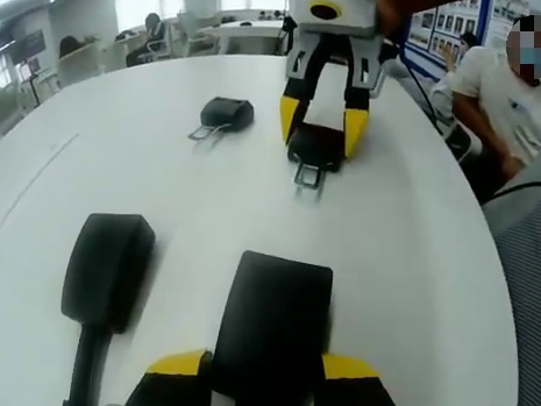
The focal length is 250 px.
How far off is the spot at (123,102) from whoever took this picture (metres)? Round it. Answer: 0.38 metres
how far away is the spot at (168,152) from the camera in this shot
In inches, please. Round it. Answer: 10 inches
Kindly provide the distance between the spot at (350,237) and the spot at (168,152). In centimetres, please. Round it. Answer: 20 centimetres
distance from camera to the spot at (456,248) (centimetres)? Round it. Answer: 18 centimetres
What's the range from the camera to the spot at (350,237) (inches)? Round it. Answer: 7 inches
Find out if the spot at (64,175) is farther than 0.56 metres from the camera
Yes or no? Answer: no
